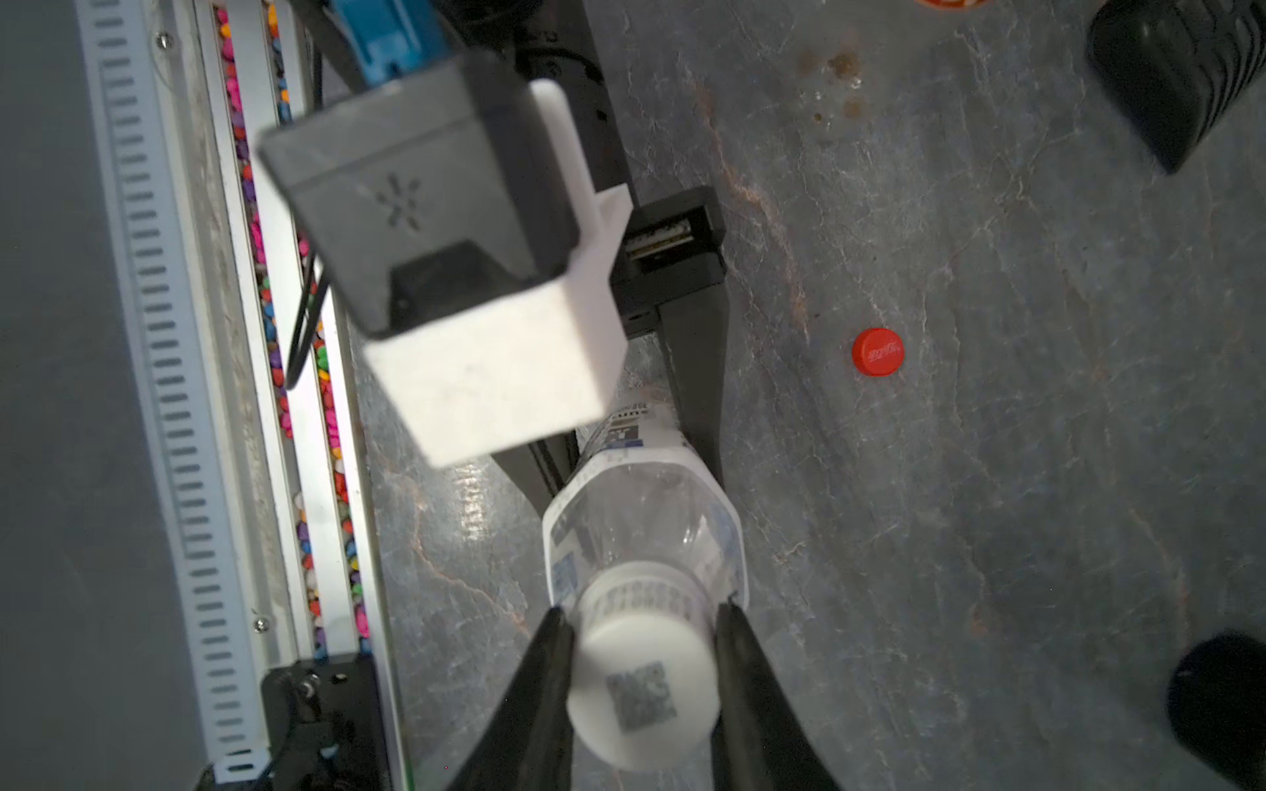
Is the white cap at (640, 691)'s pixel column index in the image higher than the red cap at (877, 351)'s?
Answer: no
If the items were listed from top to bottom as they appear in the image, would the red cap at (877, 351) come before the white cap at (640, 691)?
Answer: yes
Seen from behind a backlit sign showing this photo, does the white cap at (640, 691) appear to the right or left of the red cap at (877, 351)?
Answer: right
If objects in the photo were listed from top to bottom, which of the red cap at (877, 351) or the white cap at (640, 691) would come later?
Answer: the white cap
